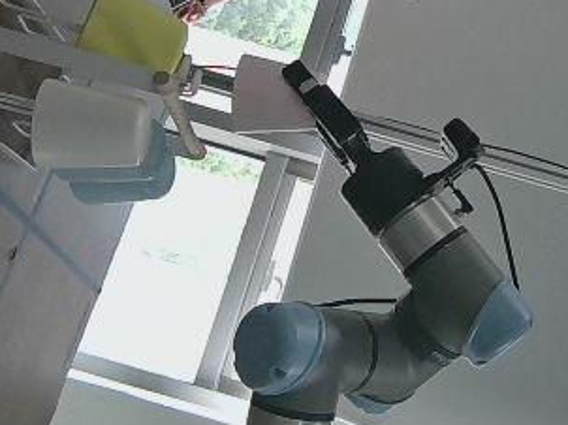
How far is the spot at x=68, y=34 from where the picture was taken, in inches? Roughly 37.1 in
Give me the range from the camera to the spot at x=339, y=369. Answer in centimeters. Roughly 72.6 cm
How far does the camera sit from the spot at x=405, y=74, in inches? Roughly 109.7 in
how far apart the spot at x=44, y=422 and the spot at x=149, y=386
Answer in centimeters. Roughly 138.5 cm
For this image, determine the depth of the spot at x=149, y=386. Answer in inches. Roughly 105.0 in
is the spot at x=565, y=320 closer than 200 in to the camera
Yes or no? Yes
